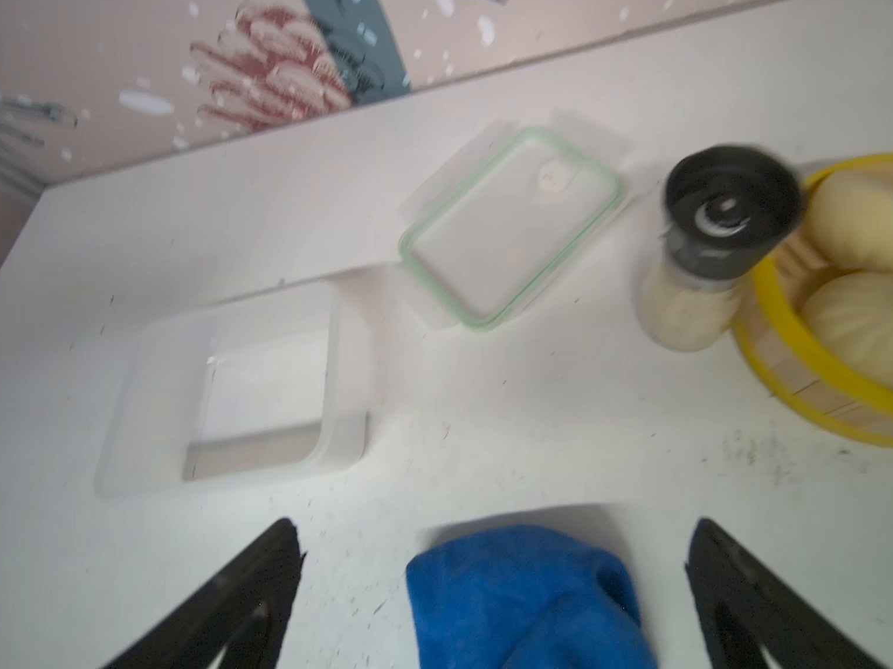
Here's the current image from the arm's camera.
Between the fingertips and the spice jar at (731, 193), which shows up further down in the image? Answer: The fingertips.
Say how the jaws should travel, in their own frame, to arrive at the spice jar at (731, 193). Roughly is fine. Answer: Right 13 cm, then up 5 cm, then forward 15 cm.
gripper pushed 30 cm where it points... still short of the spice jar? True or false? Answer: False.
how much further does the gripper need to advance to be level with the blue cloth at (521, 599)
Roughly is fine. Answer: Approximately 7 cm.
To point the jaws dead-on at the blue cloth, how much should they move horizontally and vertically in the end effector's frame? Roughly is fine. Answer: Right 2 cm, then down 15 cm.
